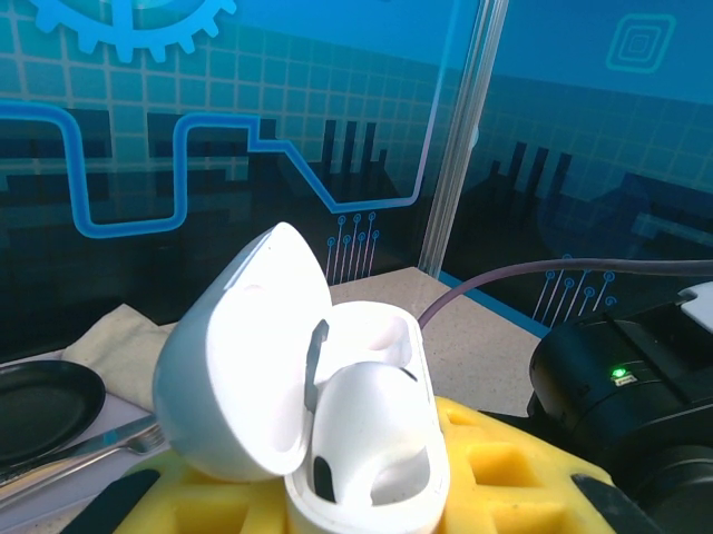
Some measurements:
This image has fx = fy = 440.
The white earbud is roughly 1.4 cm across.
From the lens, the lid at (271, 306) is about 6.4 cm away.
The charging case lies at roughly 4.4 cm from the camera.
